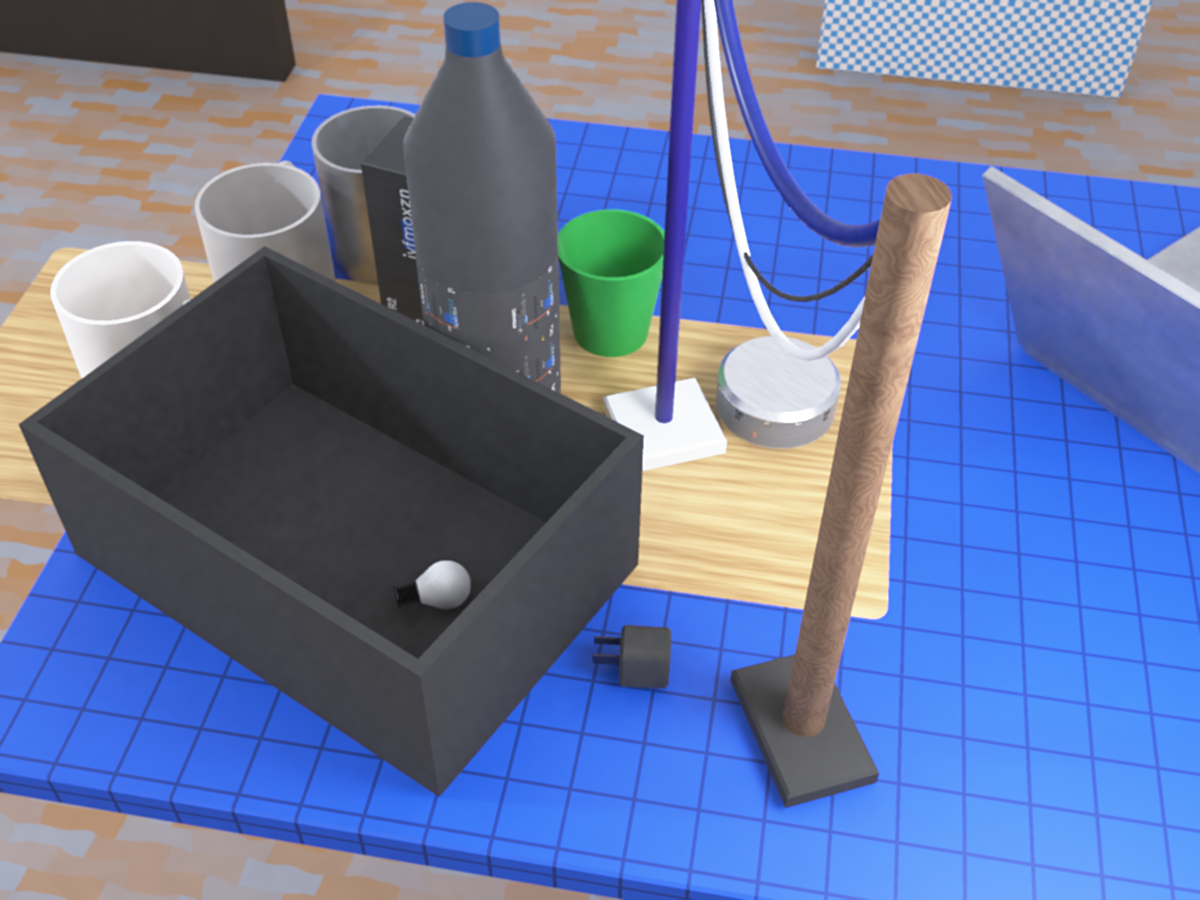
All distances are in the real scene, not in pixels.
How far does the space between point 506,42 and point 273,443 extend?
7.368 ft

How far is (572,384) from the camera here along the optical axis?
3.200ft

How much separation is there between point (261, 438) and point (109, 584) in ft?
0.47

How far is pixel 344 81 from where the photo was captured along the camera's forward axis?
287.5 cm

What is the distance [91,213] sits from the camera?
255.6 cm

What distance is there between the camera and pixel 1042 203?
0.79 m

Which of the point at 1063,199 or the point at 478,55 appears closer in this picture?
the point at 478,55

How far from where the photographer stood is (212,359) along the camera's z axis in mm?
884

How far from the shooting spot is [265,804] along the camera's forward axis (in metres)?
0.75

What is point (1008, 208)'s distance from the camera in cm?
82.4

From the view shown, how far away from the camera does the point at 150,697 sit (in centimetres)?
79.4

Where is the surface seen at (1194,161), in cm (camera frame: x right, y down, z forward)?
(118.8, -57.6, 269.8)

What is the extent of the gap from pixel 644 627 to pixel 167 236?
1977 mm

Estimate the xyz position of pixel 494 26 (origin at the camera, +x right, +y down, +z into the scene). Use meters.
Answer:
(-0.056, -0.225, 0.717)

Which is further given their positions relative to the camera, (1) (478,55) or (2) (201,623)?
(2) (201,623)

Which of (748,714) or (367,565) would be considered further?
(367,565)

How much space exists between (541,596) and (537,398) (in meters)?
0.12
